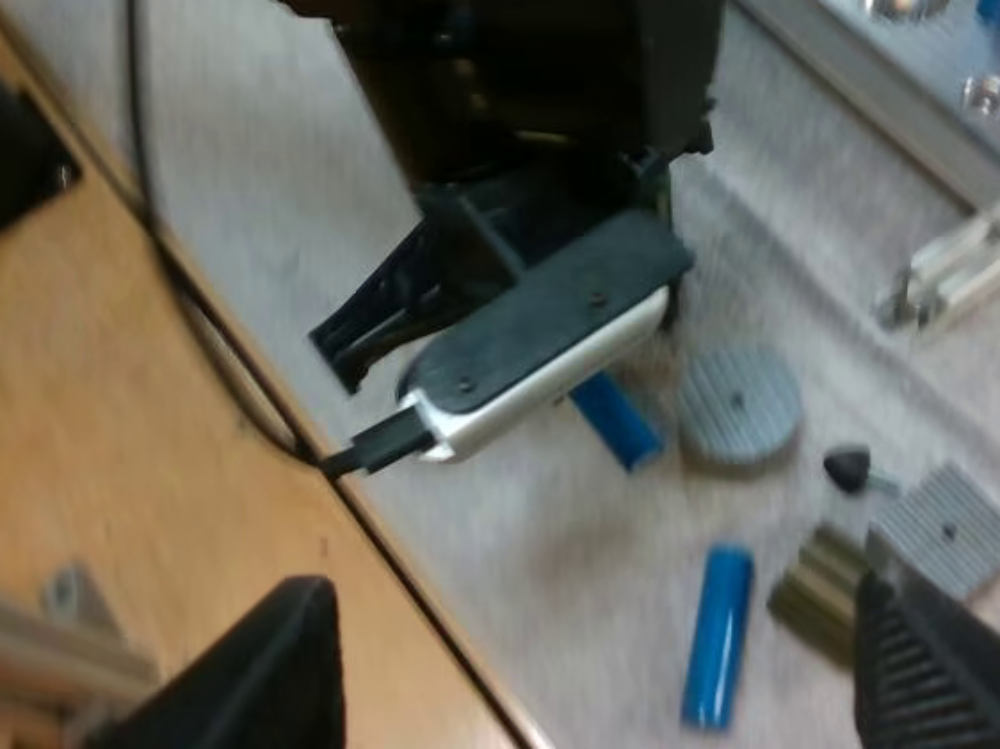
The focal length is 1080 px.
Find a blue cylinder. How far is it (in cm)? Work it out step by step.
Position in the image: (726, 593)
Edges: (694, 632), (743, 640)
Span in the image = √((743 - 694)² + (640 - 632)²) = 50 px
Physical span ≈ 1.8 cm
Distance = focal length · physical span / span in the image = 1080 · 1.8 / 50 = 38.9 cm
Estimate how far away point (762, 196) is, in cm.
49.9
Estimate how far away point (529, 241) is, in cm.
30.8
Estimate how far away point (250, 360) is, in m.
0.503
